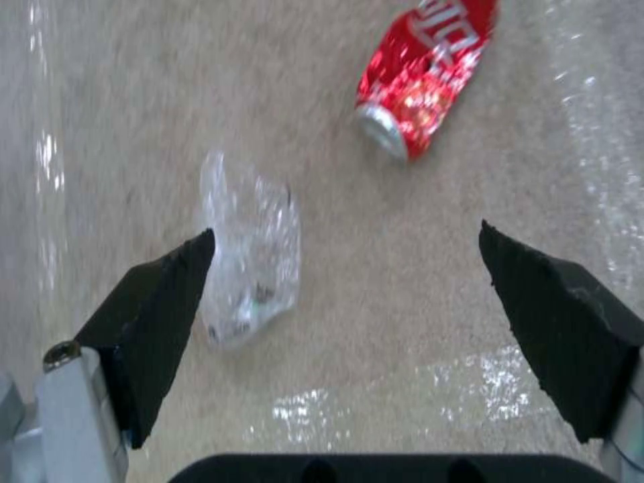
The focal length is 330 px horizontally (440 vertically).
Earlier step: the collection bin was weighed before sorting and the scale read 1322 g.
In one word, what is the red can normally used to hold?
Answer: Drink
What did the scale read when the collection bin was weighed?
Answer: 1322 g
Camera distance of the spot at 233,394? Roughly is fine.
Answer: approx. 310mm
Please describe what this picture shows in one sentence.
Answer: A gripper with two black fingers is above a speckled, greyish-beige surface with shiny clear strips on it, where a crumpled piece of clear plastic and a dented red can are lying.
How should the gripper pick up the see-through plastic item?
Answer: Close the fingers fully around it near the surface, because it is thin and flimsy.
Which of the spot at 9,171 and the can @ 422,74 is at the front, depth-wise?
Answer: the can @ 422,74
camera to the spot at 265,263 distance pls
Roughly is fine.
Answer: approx. 314mm
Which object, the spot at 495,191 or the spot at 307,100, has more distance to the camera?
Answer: the spot at 307,100
